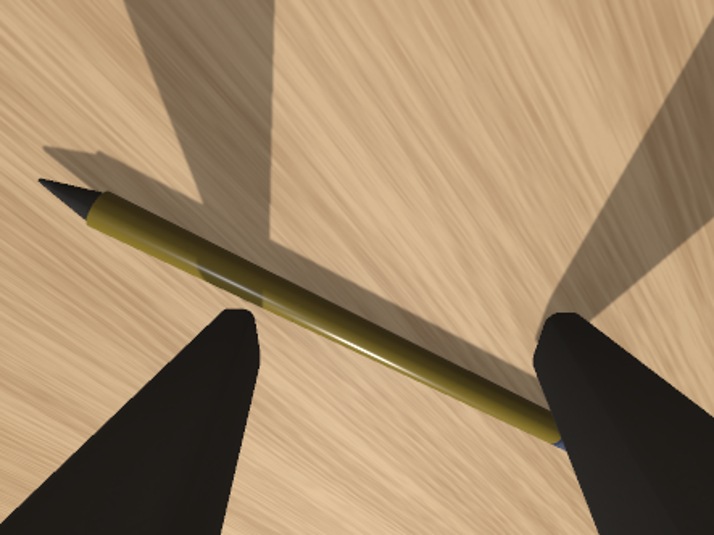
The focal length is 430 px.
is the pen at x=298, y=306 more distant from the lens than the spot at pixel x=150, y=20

yes

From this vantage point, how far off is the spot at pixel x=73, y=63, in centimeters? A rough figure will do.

It's 7 cm away.

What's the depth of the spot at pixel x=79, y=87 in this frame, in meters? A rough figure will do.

About 0.08 m from the camera.

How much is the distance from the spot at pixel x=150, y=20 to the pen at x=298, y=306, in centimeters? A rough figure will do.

I'd say 6 cm.

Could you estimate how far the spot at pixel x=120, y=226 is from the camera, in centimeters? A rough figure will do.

8 cm from the camera.

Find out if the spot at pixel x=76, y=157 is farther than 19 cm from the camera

no

